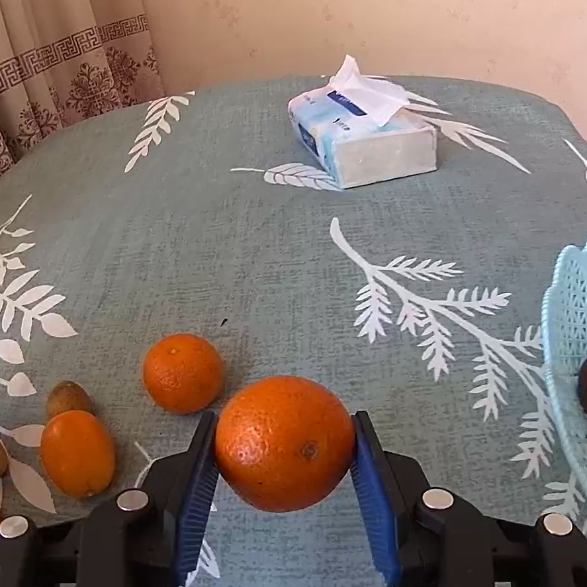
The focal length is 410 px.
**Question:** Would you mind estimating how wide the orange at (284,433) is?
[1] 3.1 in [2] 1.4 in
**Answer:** [2]

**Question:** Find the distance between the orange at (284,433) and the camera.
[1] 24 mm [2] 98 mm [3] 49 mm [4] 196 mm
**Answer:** [2]

